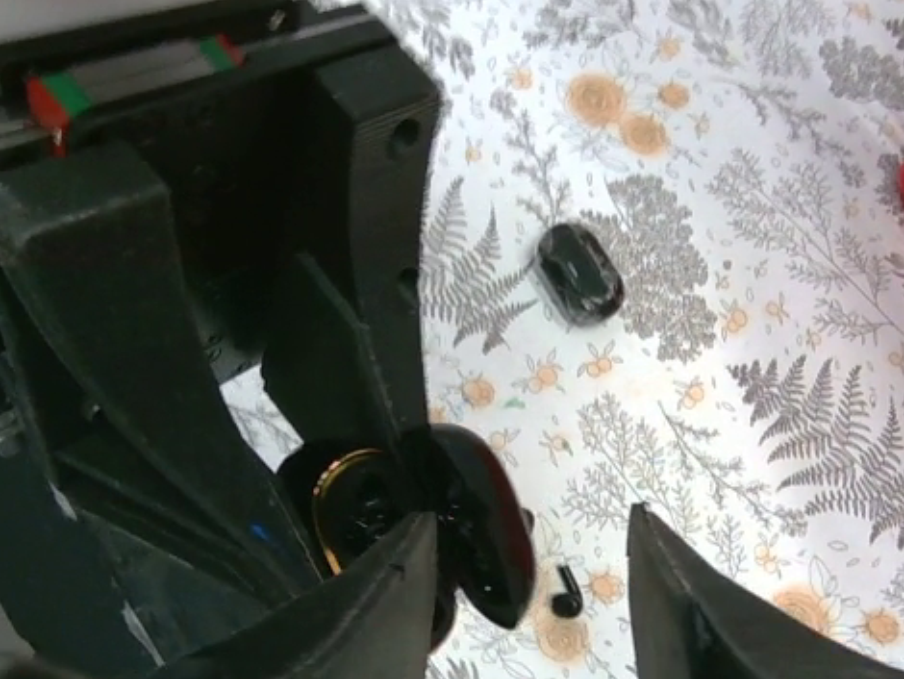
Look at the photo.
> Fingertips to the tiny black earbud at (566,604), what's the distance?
11.7 in, roughly.
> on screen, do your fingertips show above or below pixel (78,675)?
In the frame, the fingertips are above pixel (78,675).
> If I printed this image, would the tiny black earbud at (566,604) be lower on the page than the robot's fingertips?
Yes.
